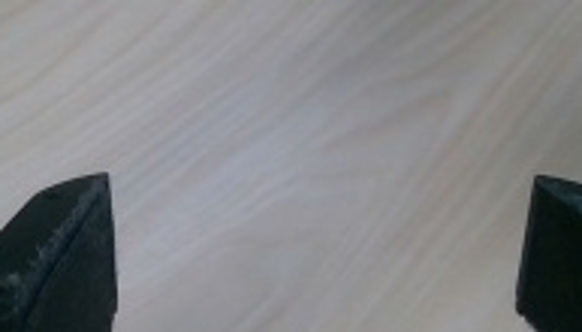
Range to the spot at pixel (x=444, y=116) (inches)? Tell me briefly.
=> From where the picture was taken, the spot at pixel (x=444, y=116) is about 11.8 inches away.
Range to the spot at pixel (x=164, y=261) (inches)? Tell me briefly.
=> From where the picture was taken, the spot at pixel (x=164, y=261) is about 9.7 inches away.
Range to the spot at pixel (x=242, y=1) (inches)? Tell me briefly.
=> From where the picture was taken, the spot at pixel (x=242, y=1) is about 12.4 inches away.
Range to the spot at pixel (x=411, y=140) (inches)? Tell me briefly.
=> From where the picture was taken, the spot at pixel (x=411, y=140) is about 11.4 inches away.
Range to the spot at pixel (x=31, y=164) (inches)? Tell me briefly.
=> From where the picture was taken, the spot at pixel (x=31, y=164) is about 10.2 inches away.
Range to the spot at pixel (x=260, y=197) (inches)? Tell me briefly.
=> From where the picture was taken, the spot at pixel (x=260, y=197) is about 10.5 inches away.
